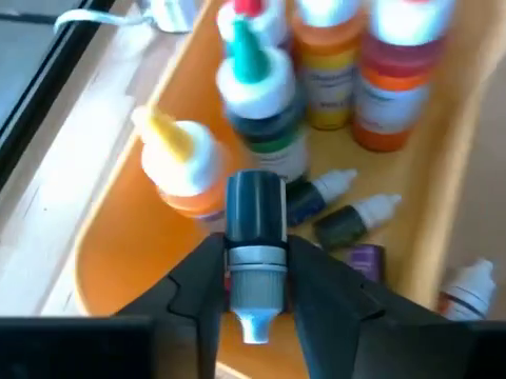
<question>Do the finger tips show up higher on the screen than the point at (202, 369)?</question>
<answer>yes</answer>
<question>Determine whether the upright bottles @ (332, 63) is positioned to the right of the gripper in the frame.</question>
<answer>yes</answer>
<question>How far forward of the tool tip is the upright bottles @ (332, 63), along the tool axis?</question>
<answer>around 8.6 cm</answer>
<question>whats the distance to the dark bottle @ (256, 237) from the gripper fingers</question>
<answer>around 1.5 cm</answer>
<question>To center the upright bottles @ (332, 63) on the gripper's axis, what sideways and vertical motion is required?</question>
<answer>right: 4.2 cm and up: 5.7 cm</answer>
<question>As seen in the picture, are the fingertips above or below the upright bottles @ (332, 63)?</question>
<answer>below</answer>
